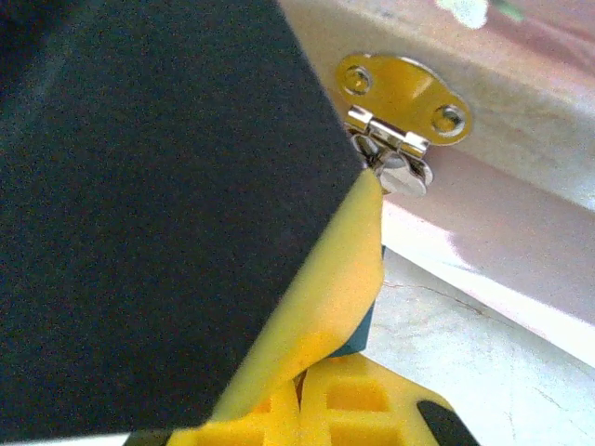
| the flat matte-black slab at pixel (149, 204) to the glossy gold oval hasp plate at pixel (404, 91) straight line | 4.6 cm |
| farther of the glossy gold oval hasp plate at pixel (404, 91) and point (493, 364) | point (493, 364) |
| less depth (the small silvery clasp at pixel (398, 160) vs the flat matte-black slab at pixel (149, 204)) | the flat matte-black slab |
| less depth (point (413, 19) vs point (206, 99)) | point (206, 99) |
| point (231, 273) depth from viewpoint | 3.7 cm |
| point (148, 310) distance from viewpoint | 3.4 cm |
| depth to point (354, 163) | 4.0 cm |
